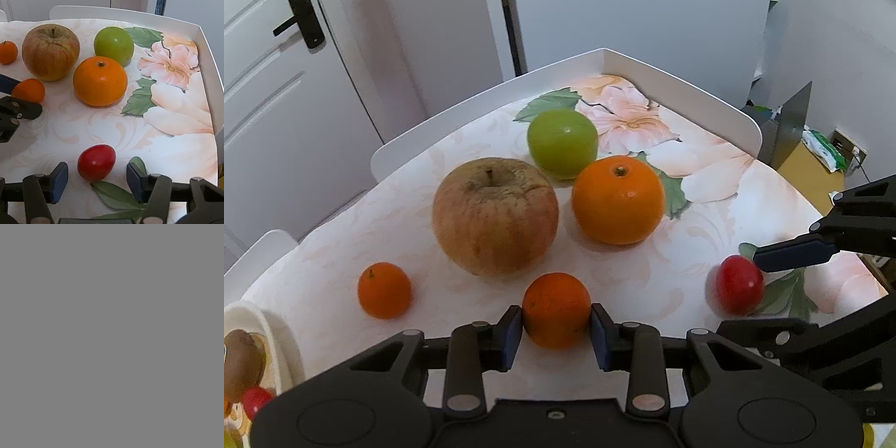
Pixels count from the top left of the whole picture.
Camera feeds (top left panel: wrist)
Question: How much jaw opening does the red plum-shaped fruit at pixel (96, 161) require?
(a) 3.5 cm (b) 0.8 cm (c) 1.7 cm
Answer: a

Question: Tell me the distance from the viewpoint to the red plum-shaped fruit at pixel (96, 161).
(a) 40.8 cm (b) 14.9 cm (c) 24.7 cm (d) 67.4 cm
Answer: b

